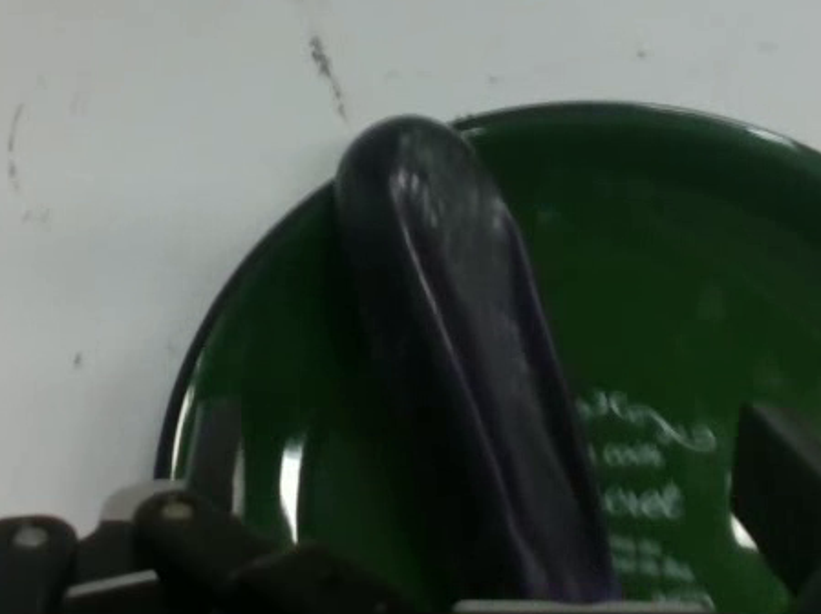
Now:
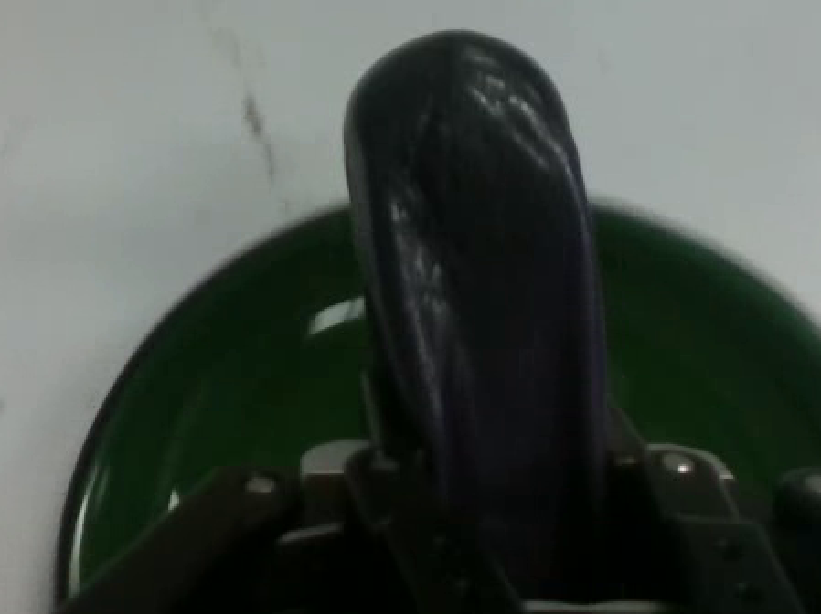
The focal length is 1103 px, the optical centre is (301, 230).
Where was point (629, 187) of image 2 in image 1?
[717, 102]
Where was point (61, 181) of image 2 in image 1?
[132, 134]
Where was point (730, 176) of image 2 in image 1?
out of view
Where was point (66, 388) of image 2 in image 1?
[150, 334]
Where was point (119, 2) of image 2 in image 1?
out of view
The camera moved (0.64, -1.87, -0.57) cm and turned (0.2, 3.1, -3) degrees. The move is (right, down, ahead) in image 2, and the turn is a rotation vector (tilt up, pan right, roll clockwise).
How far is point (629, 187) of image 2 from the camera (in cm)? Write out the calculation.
Same point in image 1: (717, 102)
Lens distortion: small
Corrected for the turn = (717, 102) rotated by (-0.2, -3.1, 3) degrees = (656, 128)
Disparity in y = 128 - 187 = -59 px
Pixels from centre = 128 - 230 = -102 px
Depth = (focal length · move down - pixels from centre · move ahead) / disparity = (1103 · (-1.87) - (-102) · (-0.57)) / (-59) = (-2062.61 - 58.14) / (-59) = -2120.75 / (-59) = 35.9 cm
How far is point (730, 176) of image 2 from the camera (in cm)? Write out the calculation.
Same point in image 1: out of view, so can't triangulate
Estimated depth ≈ 35.7 cm
